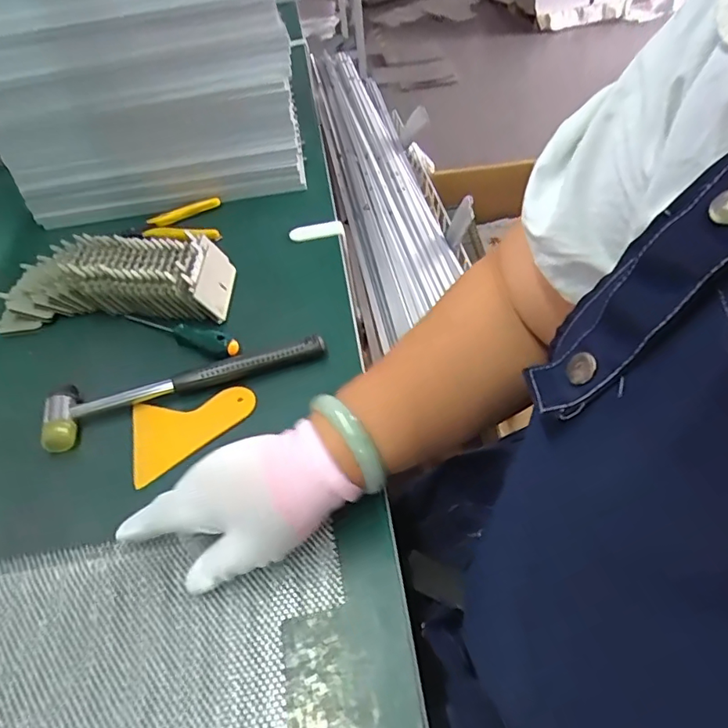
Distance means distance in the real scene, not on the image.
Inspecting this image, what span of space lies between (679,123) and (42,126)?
0.63m

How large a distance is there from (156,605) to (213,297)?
0.925ft

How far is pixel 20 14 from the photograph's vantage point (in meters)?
0.54

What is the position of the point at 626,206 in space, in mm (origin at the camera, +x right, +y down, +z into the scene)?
(120, -72, 241)

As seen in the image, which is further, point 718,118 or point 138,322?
point 138,322

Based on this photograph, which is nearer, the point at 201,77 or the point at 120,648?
the point at 120,648

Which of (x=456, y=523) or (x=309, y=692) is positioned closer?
(x=309, y=692)

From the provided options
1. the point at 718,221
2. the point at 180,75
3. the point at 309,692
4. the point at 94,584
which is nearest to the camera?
the point at 718,221

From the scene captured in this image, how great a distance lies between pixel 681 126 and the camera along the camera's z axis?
0.20m

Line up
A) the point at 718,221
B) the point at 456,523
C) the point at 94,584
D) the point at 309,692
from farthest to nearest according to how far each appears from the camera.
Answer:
the point at 456,523, the point at 94,584, the point at 309,692, the point at 718,221

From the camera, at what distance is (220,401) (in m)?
0.44

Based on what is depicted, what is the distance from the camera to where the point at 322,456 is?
12.82 inches

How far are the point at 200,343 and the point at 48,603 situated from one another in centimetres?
23.1

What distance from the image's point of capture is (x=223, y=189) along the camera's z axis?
2.134ft

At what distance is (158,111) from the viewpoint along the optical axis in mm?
585

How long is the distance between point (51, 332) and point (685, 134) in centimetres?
54.7

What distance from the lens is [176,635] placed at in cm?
32.1

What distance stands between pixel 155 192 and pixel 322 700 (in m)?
0.58

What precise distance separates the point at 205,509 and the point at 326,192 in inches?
23.31

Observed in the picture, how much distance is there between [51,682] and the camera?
0.996 feet

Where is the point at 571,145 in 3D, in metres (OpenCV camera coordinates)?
(0.115, -0.120, 0.290)

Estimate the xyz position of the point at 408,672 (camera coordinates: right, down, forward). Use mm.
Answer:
(25, 175, 298)

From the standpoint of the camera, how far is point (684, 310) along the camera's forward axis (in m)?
0.19
